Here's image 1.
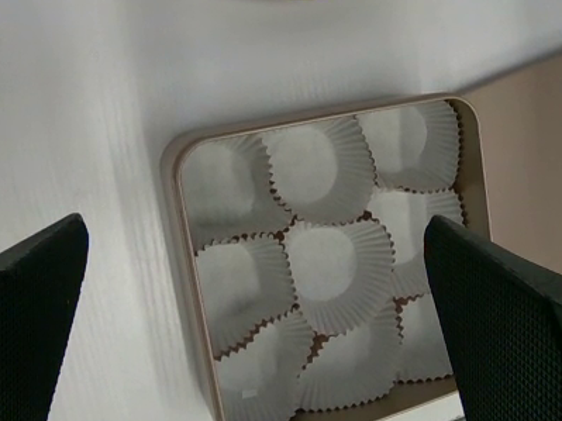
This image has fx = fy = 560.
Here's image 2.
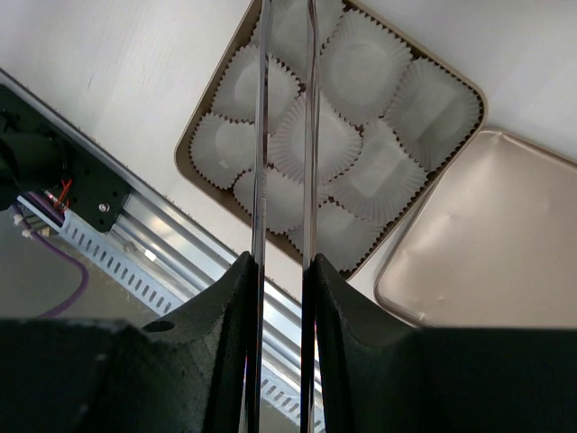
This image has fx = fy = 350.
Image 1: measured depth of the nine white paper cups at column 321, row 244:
35.9 centimetres
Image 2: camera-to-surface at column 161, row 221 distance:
38.3 centimetres
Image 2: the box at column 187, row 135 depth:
29.4 centimetres
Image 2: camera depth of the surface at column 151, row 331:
7.0 centimetres
